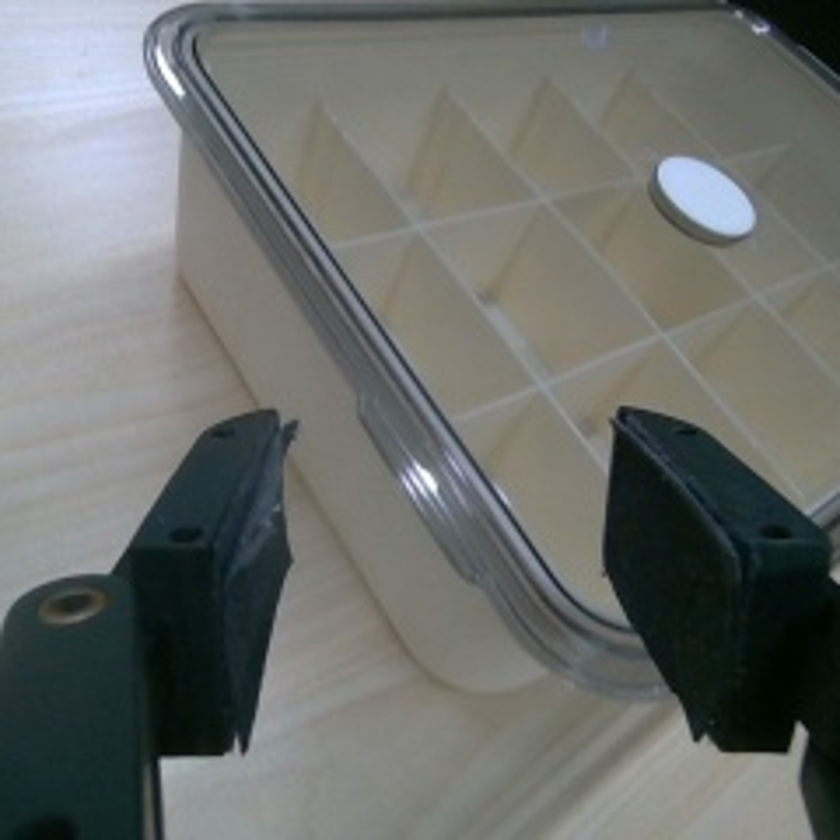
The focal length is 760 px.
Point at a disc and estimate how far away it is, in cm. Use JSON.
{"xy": [705, 197], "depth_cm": 23.5}
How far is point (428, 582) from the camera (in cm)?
18.1
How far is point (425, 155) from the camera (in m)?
0.297
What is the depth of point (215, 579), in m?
0.071
